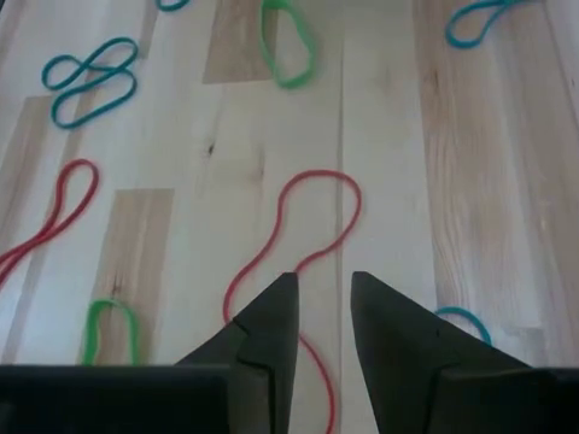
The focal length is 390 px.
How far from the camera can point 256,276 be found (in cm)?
19.8

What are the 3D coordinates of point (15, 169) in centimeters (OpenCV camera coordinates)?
(-17.6, -3.1, 25.0)

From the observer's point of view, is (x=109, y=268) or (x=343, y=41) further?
(x=343, y=41)

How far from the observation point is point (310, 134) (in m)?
0.23

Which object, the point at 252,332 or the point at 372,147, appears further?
the point at 372,147

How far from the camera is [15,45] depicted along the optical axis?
29.5cm

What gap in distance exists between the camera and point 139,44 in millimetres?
275

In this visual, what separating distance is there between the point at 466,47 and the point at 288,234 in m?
0.15

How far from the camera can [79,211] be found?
9.04 inches

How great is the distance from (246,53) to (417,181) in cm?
13.9

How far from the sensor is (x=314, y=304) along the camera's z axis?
189 mm

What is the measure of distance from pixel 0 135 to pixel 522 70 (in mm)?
330

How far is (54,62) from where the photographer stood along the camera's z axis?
0.28m

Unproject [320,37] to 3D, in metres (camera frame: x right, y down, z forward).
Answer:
(0.020, -0.114, 0.251)

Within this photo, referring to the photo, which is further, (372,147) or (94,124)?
(94,124)

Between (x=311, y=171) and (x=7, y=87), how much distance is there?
23.4 cm

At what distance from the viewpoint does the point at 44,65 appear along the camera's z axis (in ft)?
0.92
